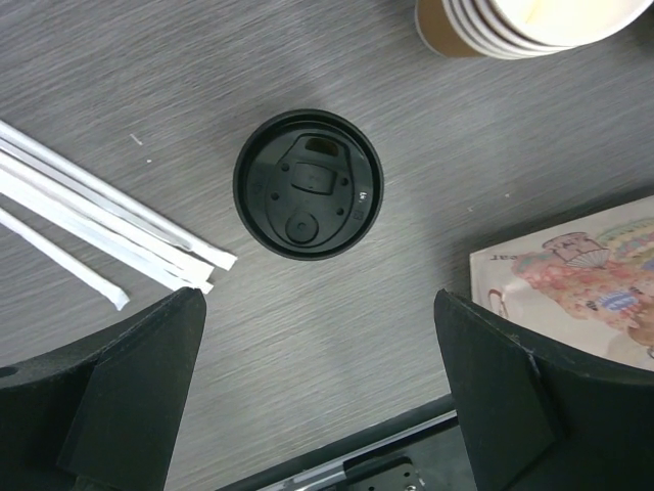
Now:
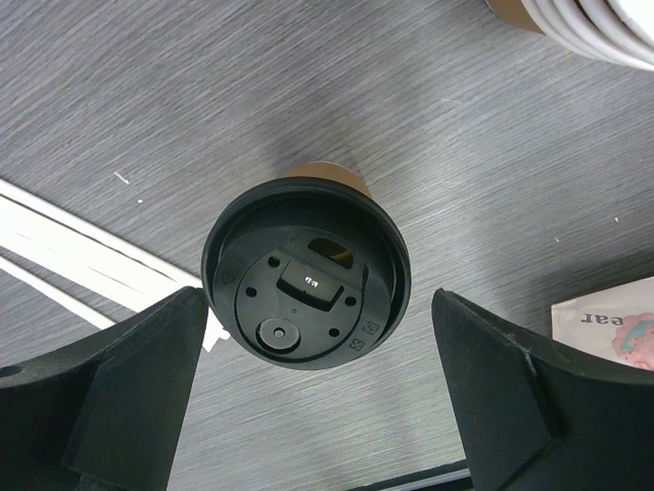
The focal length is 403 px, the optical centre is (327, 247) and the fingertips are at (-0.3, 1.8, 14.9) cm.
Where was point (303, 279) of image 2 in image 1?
[308, 175]
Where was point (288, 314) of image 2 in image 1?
[305, 206]
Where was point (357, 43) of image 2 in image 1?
[336, 54]
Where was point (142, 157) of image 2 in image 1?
[158, 123]
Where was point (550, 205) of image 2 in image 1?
[464, 182]
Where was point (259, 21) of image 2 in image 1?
[267, 30]
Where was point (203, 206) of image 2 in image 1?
[205, 168]
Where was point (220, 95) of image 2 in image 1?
[231, 80]
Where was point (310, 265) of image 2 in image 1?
[309, 163]
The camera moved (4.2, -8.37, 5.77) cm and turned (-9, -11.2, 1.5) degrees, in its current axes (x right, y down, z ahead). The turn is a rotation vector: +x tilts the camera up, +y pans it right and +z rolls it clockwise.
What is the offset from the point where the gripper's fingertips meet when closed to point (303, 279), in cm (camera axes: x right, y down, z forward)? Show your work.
In image 1: (308, 175)
Lens distortion: small
With the camera's turn undone = (308, 175) rotated by (9, 11.2, -1.5) degrees = (385, 105)
Parallax in y = 105 − 279 = -174 px
Pixels from centre = 105 − 247 = -142 px
Depth = (focal length × move down − pixels from centre × move ahead) ÷ parallax = (403 × (-8.37) − (-142) × 5.77) ÷ (-174) = (-3373.11 − (-819.34)) ÷ (-174) = -2553.77 ÷ (-174) = 14.7 cm
Right of the camera = (x − centre x) × depth ÷ focal length = (303 − 327) × 14.7 ÷ 403 = -0.9 cm
Down from the camera = (y − centre y) × depth ÷ focal length = (279 − 247) × 14.7 ÷ 403 = 1.2 cm
Offset = (right, down, depth) − fingertips = (-0.9, 1.2, 14.7) − (-0.3, 1.8, 14.9) = (-0.6, -0.6, -0.2) cm
Between the fingers? yes
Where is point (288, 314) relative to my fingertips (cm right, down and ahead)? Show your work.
In image 1: (305, 206)
Lens distortion: small
With the camera's turn undone = (305, 206) rotated by (9, 11.2, -1.5) degrees = (383, 139)
Parallax in y = 139 − 314 = -175 px
Pixels from centre = 139 − 247 = -108 px
Depth = (focal length × move down − pixels from centre × move ahead) ÷ parallax = (403 × (-8.37) − (-108) × 5.77) ÷ (-175) = (-3373.11 − (-623.16)) ÷ (-175) = -2749.95 ÷ (-175) = 15.7 cm
Right of the camera = (x − centre x) × depth ÷ focal length = (288 − 327) × 15.7 ÷ 403 = -1.5 cm
Down from the camera = (y − centre y) × depth ÷ focal length = (314 − 247) × 15.7 ÷ 403 = 2.6 cm
Offset = (right, down, depth) − fingertips = (-1.5, 2.6, 15.7) − (-0.3, 1.8, 14.9) = (-1.2, 0.8, 0.8) cm
Between the fingers? maybe
